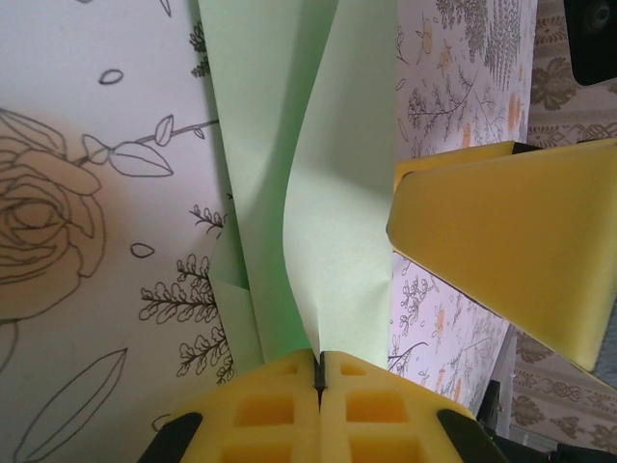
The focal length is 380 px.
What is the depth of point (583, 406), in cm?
62.0
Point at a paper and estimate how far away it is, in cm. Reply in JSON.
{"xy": [339, 190], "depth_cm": 9.4}
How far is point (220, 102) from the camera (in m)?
0.08
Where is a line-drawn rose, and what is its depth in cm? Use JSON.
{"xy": [52, 226], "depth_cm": 5.7}
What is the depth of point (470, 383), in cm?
35.4
